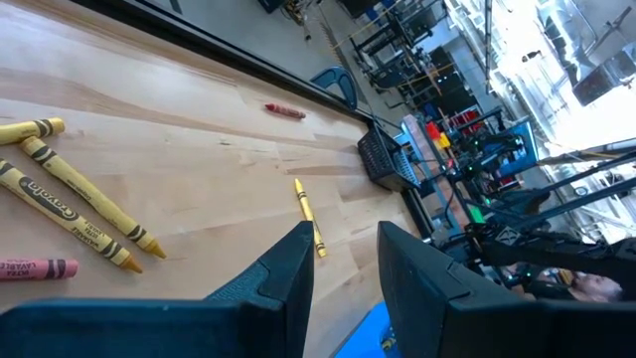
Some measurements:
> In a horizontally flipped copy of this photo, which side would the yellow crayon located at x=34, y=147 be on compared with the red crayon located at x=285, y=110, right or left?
right
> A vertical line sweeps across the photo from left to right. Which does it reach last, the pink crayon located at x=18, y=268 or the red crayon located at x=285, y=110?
the red crayon
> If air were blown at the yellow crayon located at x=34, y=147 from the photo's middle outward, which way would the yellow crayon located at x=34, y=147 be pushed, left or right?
left
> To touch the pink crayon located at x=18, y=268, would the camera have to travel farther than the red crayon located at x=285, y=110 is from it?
no
